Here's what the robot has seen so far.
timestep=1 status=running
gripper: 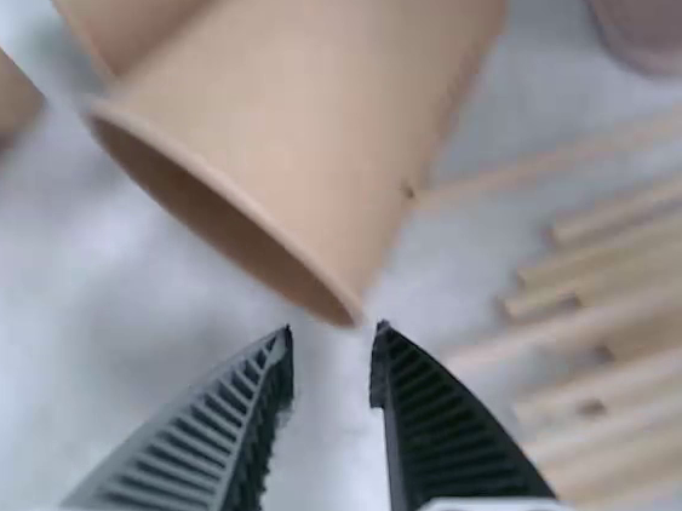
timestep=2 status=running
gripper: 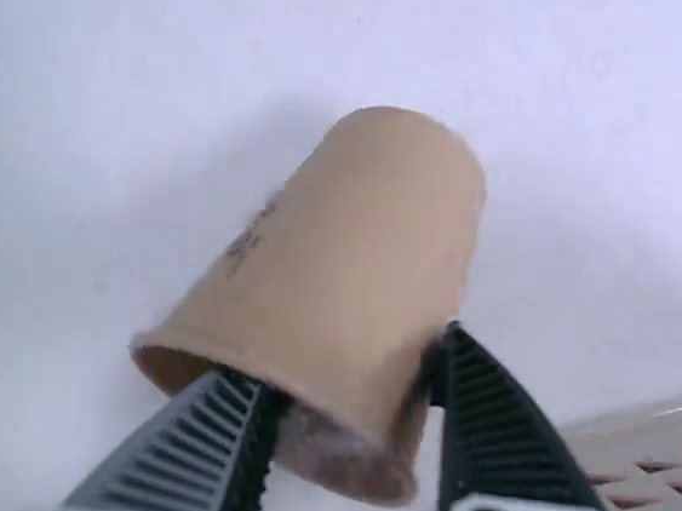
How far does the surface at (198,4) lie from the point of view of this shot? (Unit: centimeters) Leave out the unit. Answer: 17.0
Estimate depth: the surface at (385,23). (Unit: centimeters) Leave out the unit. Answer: 17.3
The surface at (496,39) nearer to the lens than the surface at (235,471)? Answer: nope
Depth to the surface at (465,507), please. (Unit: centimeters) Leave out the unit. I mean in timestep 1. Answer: 7.9
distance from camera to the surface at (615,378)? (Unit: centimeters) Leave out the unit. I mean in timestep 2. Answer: 18.6
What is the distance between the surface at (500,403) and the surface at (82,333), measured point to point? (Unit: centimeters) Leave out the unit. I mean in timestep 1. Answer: 11.2
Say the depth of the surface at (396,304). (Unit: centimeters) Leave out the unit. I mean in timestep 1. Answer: 14.6
